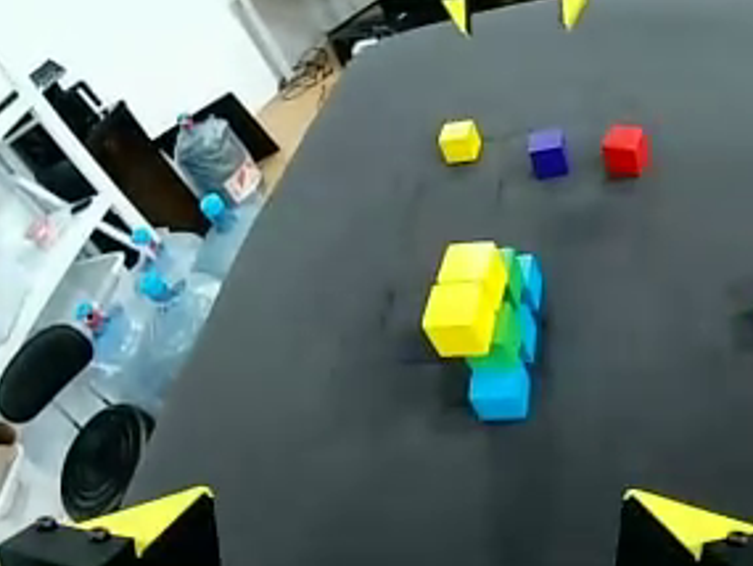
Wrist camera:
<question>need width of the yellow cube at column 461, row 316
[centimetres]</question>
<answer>4.0 cm</answer>
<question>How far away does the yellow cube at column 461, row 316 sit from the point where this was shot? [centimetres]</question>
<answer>30.3 cm</answer>
